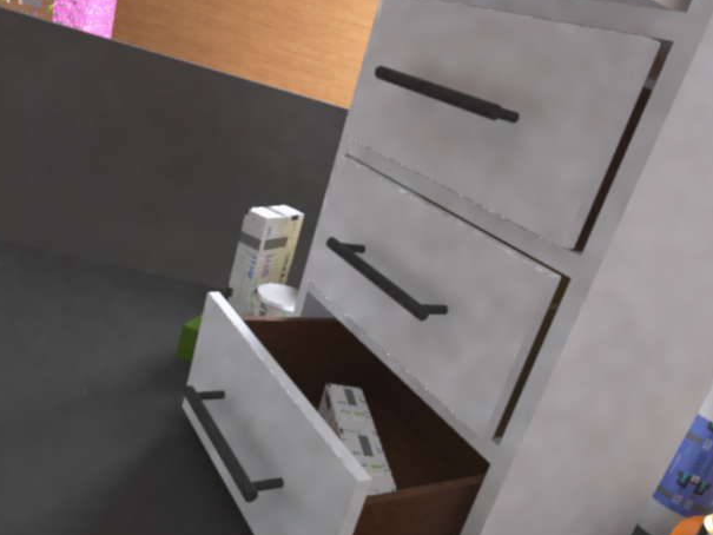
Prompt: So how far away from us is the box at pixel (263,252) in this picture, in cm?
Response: 87.2 centimetres from the camera.

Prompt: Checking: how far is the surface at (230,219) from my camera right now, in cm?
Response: I'd estimate 127.8 centimetres.

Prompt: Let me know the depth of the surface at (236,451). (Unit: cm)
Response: The depth is 56.8 centimetres.

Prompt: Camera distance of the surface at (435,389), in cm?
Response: It's about 51.9 centimetres away.

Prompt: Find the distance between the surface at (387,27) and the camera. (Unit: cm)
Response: About 60.1 centimetres from the camera.

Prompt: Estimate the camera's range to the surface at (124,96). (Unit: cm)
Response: Estimated at 117.9 centimetres.

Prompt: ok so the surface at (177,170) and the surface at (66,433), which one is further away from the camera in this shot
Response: I think the surface at (177,170).

